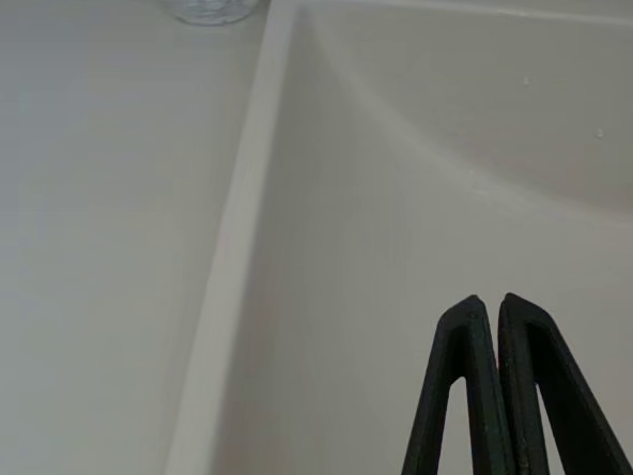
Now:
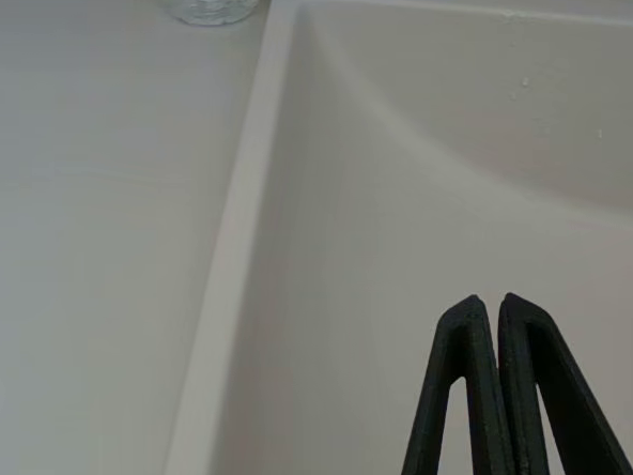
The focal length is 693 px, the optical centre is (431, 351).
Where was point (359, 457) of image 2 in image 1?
[360, 458]
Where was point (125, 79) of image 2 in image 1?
[125, 79]
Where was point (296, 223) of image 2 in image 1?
[296, 223]
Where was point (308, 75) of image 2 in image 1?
[308, 75]
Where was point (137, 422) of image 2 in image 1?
[137, 423]
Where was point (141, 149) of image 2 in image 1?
[141, 149]
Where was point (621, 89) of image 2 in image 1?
[622, 89]
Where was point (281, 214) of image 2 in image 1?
[281, 215]
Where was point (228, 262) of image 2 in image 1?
[228, 263]
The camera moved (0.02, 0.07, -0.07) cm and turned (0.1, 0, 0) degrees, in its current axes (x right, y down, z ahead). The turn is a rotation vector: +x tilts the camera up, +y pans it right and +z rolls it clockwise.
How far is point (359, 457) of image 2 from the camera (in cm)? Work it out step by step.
Same point in image 1: (360, 458)
Lens distortion: small
Without the rotation = (360, 458) rotated by (-0.1, 0, 0) degrees = (360, 459)
Shift in y = 459 - 457 = 2 px, too small to triangulate
Depth by eye ≈ 32.7 cm
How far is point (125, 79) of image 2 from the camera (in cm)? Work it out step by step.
Same point in image 1: (125, 79)
Lens distortion: small
Without the rotation = (125, 79) rotated by (-0.1, 0, 0) degrees = (125, 80)
Shift in y = 80 - 79 = 1 px, too small to triangulate
Depth by eye ≈ 42.3 cm
